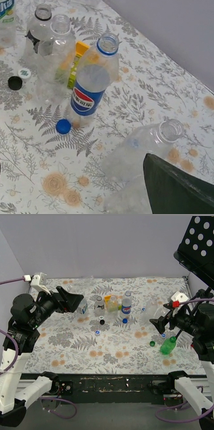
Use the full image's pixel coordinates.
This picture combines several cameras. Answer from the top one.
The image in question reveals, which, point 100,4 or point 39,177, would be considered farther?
point 100,4

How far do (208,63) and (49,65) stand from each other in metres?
0.442

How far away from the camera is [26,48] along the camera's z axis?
0.534 meters

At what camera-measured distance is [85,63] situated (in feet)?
1.271

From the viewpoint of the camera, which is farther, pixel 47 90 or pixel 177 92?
pixel 177 92

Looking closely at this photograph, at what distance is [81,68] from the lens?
1.306 feet

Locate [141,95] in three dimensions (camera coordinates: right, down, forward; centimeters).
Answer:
(8.0, -2.6, 63.2)

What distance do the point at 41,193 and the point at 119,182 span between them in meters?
0.155

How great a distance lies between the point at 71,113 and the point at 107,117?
107 millimetres

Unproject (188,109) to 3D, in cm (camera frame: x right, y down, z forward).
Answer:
(19.6, 0.7, 65.6)

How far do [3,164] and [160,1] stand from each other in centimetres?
54.0

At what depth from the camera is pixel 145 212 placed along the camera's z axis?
37.4 centimetres

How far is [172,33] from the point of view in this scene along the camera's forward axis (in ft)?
2.320

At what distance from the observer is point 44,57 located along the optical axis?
41.7 centimetres

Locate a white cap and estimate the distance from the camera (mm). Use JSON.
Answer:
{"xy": [23, 72], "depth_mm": 547}

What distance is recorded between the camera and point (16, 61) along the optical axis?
57.1 centimetres

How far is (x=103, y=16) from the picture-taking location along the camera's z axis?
28.94 inches

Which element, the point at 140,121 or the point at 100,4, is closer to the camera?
the point at 140,121
